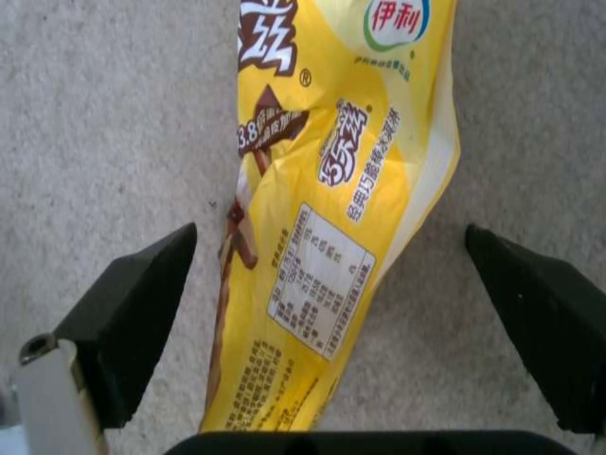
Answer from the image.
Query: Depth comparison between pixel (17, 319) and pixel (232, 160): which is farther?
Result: Pixel (17, 319).
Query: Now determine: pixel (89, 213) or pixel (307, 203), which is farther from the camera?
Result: Pixel (89, 213).
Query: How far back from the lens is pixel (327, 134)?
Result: 10.0 cm.
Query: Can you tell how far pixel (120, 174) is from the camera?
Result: 14.7 cm.
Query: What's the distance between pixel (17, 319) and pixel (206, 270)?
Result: 11.1 cm.
